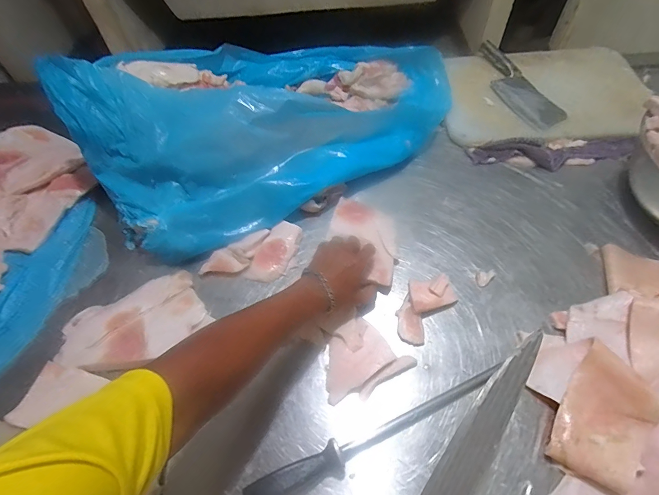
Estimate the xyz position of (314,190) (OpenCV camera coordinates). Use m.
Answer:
(-0.026, -0.102, 0.648)

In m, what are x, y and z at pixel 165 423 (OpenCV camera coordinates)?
(-0.131, 0.141, 0.288)

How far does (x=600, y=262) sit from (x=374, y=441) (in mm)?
468

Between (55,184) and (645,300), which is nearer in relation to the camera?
(645,300)

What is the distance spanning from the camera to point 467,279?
0.585 m

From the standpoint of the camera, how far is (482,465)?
1.134 ft

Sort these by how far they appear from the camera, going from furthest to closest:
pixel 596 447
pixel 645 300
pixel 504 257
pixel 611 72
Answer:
pixel 611 72 → pixel 504 257 → pixel 645 300 → pixel 596 447

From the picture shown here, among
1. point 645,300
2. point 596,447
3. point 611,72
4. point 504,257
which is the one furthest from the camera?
point 611,72

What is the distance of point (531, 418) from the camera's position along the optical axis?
0.472 m

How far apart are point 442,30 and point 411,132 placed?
185.5cm

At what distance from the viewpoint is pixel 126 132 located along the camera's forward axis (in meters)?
0.597

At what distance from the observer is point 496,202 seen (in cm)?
67.3

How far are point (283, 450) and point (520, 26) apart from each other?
99.93 inches

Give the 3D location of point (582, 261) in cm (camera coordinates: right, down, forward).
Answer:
(42.0, 2.3, 59.6)

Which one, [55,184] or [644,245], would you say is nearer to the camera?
[644,245]

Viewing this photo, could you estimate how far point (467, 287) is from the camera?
578 millimetres

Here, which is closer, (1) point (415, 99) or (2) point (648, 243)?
(2) point (648, 243)

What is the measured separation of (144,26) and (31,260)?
196.8cm

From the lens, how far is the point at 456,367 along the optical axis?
515 millimetres

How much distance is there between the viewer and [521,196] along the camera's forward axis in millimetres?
681

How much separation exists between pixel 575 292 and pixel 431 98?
1.624ft

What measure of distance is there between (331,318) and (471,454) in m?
0.258

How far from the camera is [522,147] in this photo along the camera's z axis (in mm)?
728
